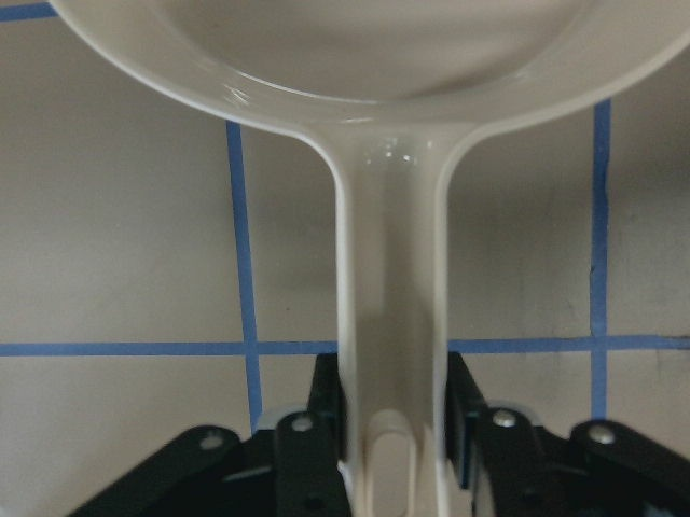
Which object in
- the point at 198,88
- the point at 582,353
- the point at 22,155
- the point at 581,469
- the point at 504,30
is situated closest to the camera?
the point at 581,469

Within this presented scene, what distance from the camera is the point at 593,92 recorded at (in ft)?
0.464

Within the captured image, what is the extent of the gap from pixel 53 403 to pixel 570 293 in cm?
39.2

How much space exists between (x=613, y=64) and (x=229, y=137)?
10.05 inches

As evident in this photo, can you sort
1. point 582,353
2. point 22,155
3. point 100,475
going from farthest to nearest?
point 100,475, point 22,155, point 582,353

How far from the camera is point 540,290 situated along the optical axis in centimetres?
33.7

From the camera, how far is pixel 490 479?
0.293ft

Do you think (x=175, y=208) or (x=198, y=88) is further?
(x=175, y=208)

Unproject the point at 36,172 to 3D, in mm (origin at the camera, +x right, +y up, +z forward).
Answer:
(-230, 61, 363)

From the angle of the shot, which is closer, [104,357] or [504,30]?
[504,30]

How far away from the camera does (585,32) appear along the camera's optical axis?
181 mm

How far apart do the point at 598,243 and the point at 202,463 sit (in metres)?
0.304

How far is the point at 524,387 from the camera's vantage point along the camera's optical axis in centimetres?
34.7

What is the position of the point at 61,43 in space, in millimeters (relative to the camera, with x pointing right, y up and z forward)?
(-203, 149, 348)

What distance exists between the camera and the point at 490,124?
14.0 centimetres

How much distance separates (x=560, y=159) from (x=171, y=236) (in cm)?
26.9

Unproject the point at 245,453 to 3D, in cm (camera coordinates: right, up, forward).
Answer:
(-2.2, -4.1, 10.4)

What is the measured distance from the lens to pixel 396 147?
147 millimetres

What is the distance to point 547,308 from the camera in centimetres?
33.8

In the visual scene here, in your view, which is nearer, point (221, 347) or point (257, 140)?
point (257, 140)

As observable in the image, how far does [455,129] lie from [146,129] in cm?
27.7

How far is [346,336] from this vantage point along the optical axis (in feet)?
0.460
